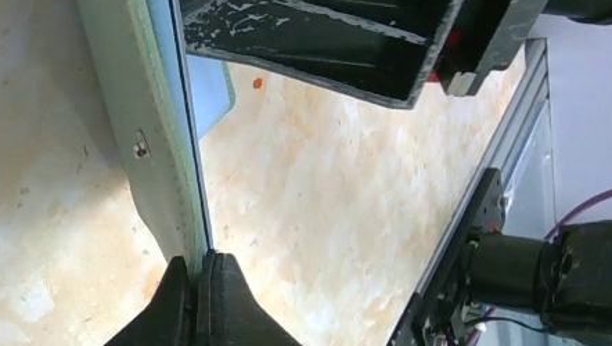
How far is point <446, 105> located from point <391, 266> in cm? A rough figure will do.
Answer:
14
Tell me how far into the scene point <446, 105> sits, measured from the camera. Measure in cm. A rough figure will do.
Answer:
49
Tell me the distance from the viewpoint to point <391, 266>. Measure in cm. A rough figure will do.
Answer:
43
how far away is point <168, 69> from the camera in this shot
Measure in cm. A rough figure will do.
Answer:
12
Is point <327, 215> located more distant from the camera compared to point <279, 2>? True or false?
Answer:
true
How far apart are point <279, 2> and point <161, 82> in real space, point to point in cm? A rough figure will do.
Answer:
8
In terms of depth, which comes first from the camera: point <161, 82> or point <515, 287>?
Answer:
point <161, 82>
